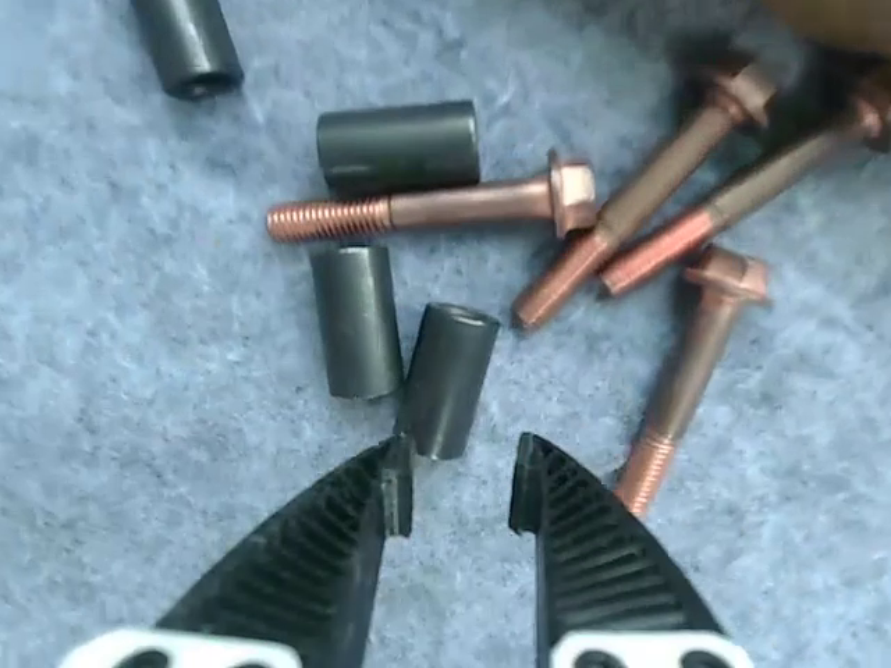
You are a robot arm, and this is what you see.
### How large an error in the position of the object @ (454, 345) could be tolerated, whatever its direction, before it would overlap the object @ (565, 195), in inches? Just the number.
0.6

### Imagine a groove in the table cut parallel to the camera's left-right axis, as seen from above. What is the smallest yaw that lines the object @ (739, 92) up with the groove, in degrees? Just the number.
45

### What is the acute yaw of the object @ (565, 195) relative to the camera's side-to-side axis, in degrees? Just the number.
1

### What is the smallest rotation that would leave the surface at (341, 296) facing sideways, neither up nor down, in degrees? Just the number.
74

